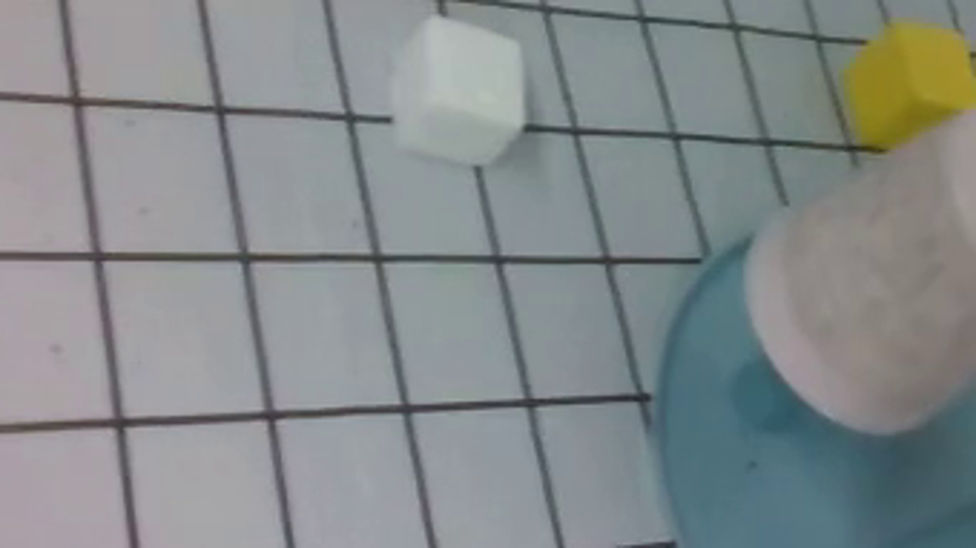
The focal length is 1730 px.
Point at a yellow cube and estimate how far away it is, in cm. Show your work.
Position in the image: (908, 78)
Edge pixels: (848, 108), (965, 47)
Size in pixels = sqrt((965 - 848)^2 + (108 - 47)^2) = 132 px
True size ≈ 4.9 cm
Distance from the camera = focal length * true size / size in pixels = 1730 * 4.9 / 132 = 64.2 cm
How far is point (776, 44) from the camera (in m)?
0.646
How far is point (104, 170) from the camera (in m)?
0.484
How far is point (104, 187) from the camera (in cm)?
48.1
